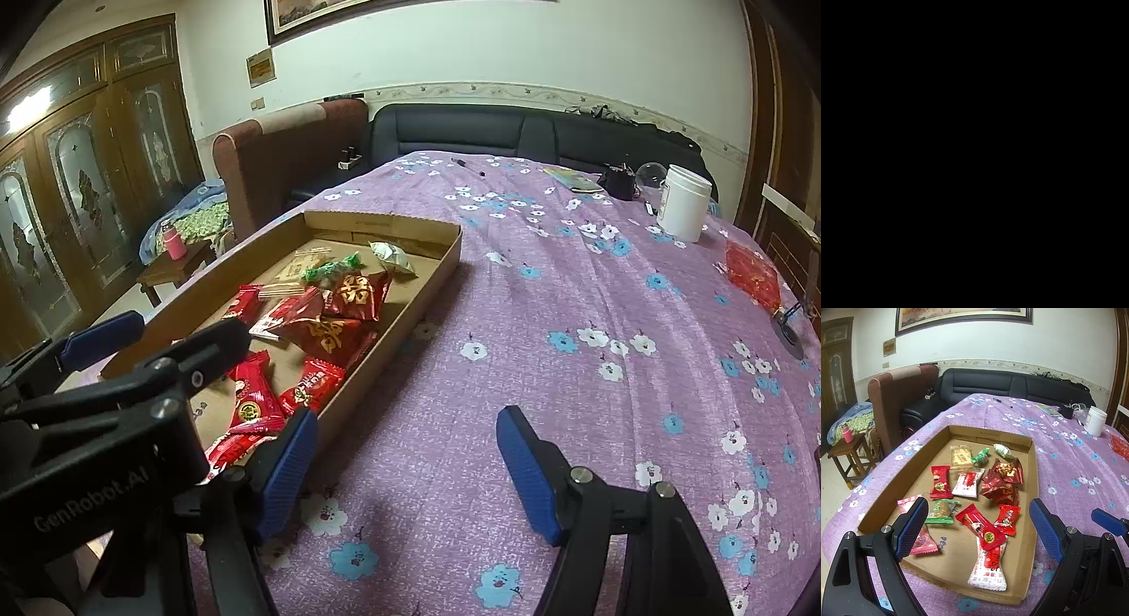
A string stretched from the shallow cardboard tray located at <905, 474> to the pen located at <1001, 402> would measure 56.1 centimetres.
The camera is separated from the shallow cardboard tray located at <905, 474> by 22.4 centimetres.
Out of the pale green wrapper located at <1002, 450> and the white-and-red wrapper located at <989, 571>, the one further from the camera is the pale green wrapper.
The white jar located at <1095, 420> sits 40.7 centimetres from the camera.
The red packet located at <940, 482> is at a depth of 21.9 centimetres.
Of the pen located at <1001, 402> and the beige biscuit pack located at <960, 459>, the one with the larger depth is the pen.
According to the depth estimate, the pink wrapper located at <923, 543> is 14.3 centimetres from the camera.
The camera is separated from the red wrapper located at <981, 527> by 16.1 centimetres.
